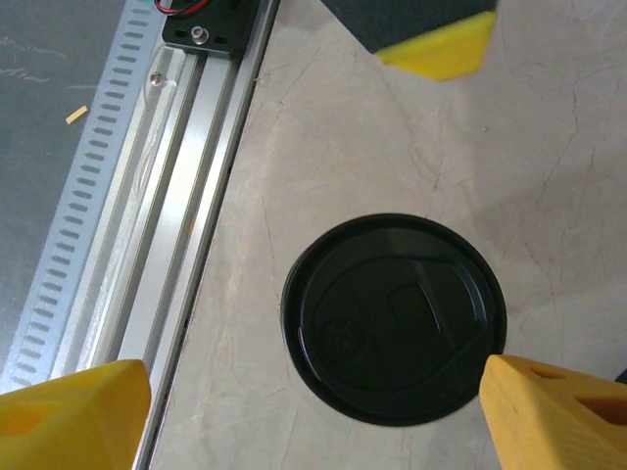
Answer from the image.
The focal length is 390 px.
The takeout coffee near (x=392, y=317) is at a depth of 146mm.
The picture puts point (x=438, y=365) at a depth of 142mm.
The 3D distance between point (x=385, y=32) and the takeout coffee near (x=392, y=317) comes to 97mm.
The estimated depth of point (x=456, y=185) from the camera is 270mm.
